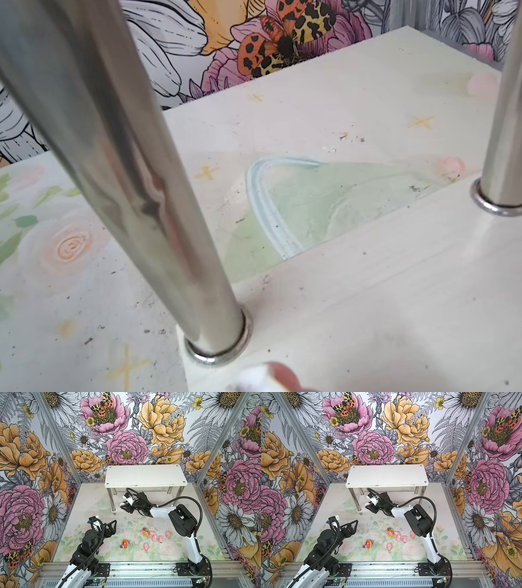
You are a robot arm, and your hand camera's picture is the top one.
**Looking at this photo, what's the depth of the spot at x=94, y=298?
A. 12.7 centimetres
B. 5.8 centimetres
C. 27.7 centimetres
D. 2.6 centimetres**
C

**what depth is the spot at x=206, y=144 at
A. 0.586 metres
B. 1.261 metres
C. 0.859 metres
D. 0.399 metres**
D

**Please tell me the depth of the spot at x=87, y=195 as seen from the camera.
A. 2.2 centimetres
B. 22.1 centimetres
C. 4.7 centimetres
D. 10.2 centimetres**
D

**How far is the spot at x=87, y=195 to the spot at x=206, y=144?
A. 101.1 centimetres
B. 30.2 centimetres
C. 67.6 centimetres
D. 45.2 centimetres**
B

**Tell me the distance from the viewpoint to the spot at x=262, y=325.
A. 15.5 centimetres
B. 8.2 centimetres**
A

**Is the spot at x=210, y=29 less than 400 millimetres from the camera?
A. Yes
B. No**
B

